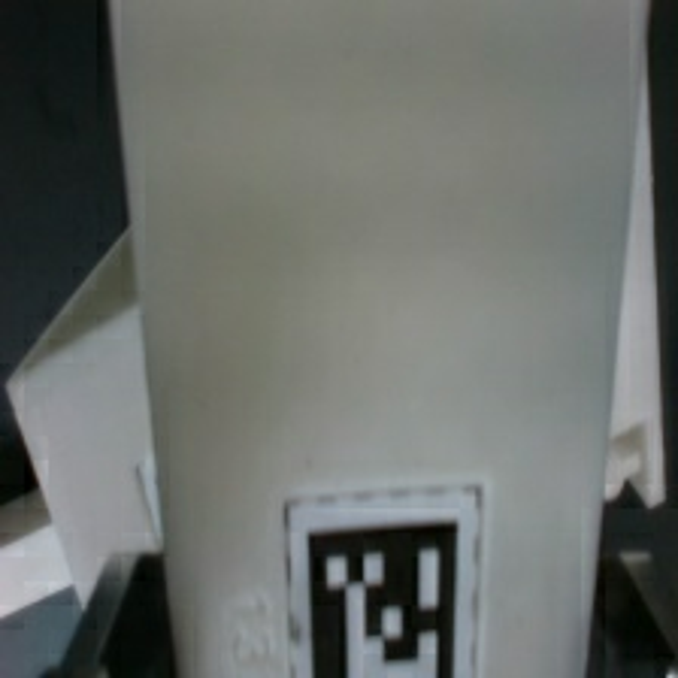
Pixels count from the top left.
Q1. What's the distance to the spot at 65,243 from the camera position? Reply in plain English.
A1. The estimated depth of the spot at 65,243 from the camera is 8.9in.

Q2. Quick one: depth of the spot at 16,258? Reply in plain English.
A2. From the viewpoint of this photo, the spot at 16,258 is 9.0in away.

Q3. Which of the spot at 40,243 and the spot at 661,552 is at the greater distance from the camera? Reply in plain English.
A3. In this photo, of the spot at 40,243 and the spot at 661,552, the more distant one is the spot at 661,552.

